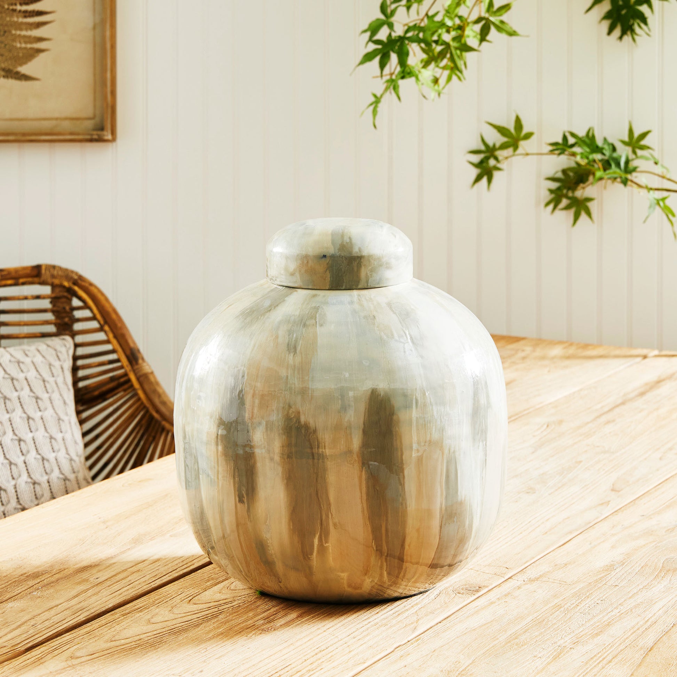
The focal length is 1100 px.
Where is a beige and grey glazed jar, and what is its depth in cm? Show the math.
Location: (340, 422)
Edge pixels: (340, 218), (342, 600)
Apparent size = sqrt((342 - 340)^2 + (600 - 218)^2) = 382 px
Physical size ≈ 33.0 cm
Distance from the camera = focal length * physical size / apparent size = 1100 * 33.0 / 382 = 95.0 cm
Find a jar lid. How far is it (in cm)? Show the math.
Location: (339, 255)
Edge pixels: (266, 255), (412, 255)
Apparent size = 412 - 266 = 146 px
Physical size ≈ 13.0 cm
Distance from the camera = focal length * physical size / apparent size = 1100 * 13.0 / 146 = 97.9 cm
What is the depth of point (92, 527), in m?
1.165
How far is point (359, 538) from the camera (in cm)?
94.5
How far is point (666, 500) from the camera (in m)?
1.206
